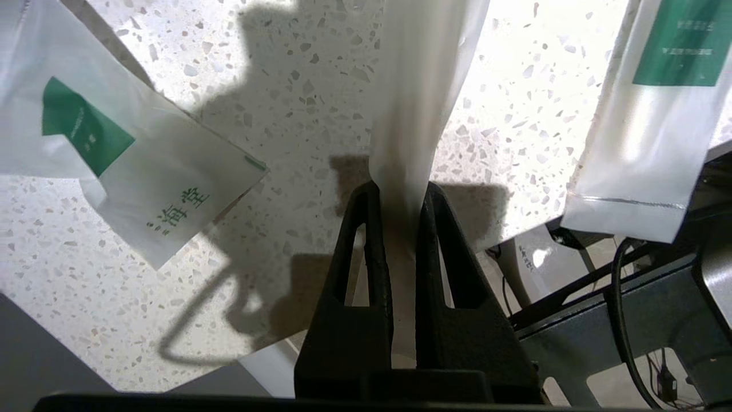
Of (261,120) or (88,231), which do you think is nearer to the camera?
(261,120)

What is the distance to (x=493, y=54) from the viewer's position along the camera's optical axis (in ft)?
0.43

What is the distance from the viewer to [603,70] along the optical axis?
132mm

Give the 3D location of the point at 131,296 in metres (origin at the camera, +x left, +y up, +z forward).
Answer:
(0.116, -0.043, 0.183)

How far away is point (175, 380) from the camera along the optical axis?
20.7 cm

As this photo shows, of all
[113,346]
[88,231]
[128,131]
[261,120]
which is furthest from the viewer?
[113,346]

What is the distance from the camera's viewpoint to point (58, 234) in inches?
6.68

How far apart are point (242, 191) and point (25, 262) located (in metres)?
0.12

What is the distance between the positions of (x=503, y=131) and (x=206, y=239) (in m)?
0.13

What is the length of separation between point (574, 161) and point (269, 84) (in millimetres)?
122

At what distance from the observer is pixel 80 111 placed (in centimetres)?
11.9

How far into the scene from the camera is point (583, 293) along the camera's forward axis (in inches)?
9.53

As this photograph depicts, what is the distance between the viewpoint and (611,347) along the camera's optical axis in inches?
9.11

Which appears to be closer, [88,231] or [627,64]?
[627,64]

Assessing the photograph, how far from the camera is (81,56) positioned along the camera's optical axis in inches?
4.53

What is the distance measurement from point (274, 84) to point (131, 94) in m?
0.05

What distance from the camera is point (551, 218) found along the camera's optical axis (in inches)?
6.21

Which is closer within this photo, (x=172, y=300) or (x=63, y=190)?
(x=63, y=190)

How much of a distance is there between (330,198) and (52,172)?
105mm

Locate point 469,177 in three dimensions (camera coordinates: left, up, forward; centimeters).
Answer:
(-4.2, 1.3, 15.1)

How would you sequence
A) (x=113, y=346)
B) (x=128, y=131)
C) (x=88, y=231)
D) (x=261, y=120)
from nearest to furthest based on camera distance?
1. (x=128, y=131)
2. (x=261, y=120)
3. (x=88, y=231)
4. (x=113, y=346)

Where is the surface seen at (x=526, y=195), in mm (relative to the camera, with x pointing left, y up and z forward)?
(-67, 6, 153)

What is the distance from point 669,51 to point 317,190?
130 mm
